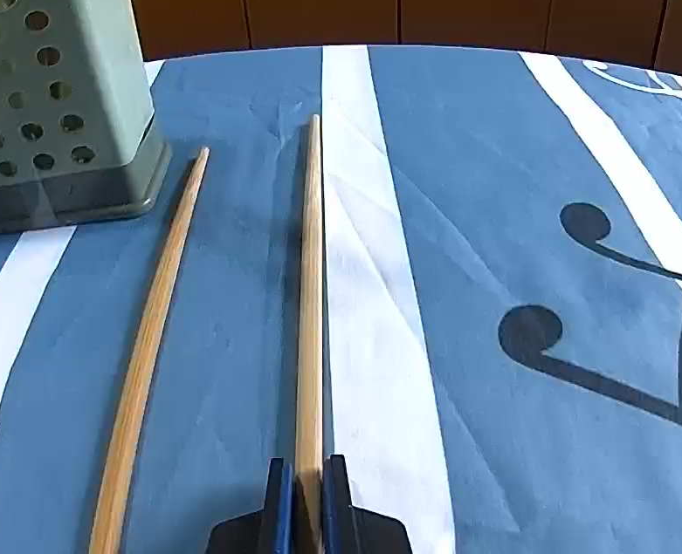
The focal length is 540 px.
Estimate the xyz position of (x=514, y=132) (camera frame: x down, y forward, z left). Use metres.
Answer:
(-0.073, 0.253, -0.086)

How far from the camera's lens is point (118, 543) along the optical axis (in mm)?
112

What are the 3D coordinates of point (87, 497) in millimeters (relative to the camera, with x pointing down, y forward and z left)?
(57, 122, 67)

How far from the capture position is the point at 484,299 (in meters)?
0.17

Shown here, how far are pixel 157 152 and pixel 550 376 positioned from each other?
0.598 ft

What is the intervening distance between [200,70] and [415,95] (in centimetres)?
13.3

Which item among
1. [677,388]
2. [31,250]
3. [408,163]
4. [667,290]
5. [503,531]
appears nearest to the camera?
[503,531]

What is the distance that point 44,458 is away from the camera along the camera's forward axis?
0.13 meters

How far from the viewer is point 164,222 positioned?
203mm

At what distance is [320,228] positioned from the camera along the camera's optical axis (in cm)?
19.4

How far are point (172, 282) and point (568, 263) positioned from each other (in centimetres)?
13.9

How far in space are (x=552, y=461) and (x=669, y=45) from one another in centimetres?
169.6

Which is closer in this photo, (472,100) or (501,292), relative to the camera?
(501,292)

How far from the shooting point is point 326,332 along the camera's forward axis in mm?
162

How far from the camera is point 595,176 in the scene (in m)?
0.23

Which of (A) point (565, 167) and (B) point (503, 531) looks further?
(A) point (565, 167)

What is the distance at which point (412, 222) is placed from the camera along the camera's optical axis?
7.87 inches

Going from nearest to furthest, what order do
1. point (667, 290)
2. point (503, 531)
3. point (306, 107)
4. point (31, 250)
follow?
point (503, 531) < point (667, 290) < point (31, 250) < point (306, 107)

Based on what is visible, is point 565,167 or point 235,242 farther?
point 565,167

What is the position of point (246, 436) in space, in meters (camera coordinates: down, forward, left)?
(0.042, 0.136, 0.025)

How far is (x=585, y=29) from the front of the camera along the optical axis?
1295 mm

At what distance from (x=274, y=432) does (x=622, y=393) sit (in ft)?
0.34

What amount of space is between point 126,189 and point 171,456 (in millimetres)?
116
